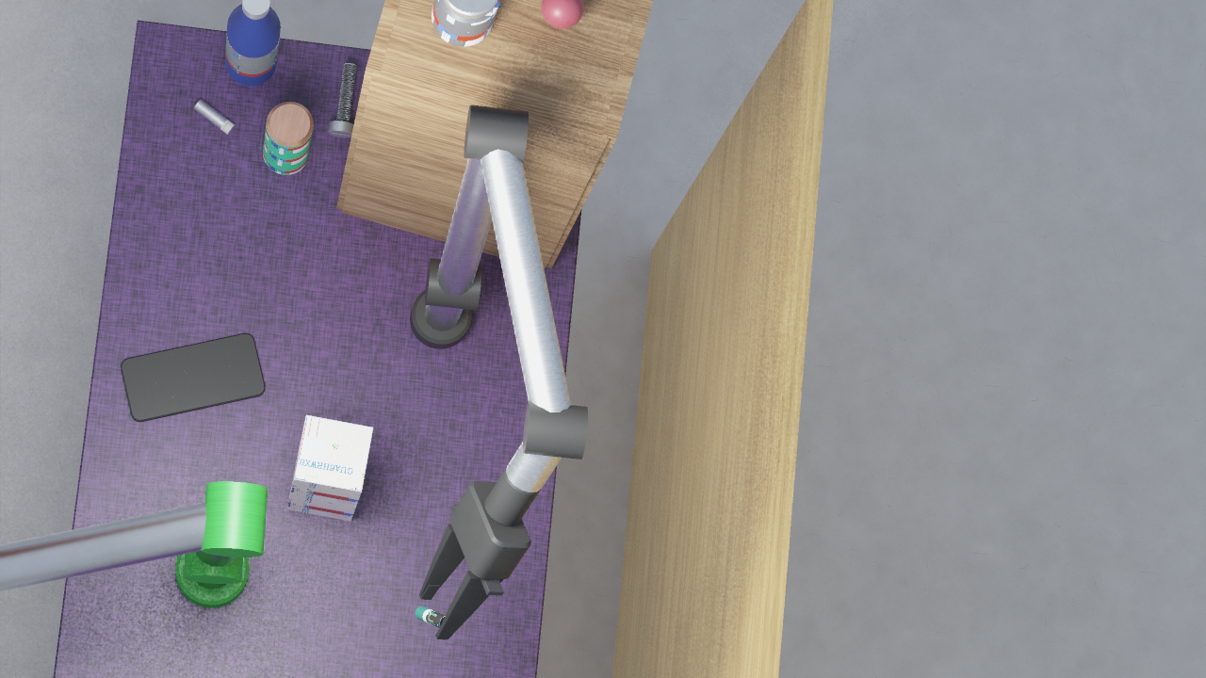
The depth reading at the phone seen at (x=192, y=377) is 12.6 feet.
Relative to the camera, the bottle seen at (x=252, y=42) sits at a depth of 12.4 feet.
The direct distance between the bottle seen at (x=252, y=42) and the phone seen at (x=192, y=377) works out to 1.3 feet.
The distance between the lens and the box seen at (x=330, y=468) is 12.0 feet.
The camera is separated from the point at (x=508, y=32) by 11.1 feet.
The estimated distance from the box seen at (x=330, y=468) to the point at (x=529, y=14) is 1.9 feet.
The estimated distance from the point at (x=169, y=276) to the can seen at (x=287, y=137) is 0.7 feet.
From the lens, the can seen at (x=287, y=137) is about 12.5 feet away.
